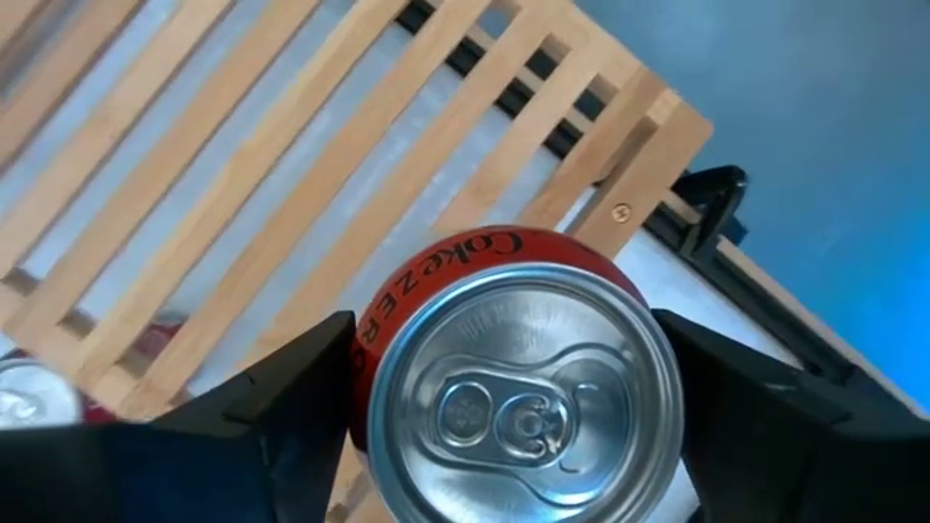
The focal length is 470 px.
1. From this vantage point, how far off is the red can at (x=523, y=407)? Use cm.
About 8.1cm.
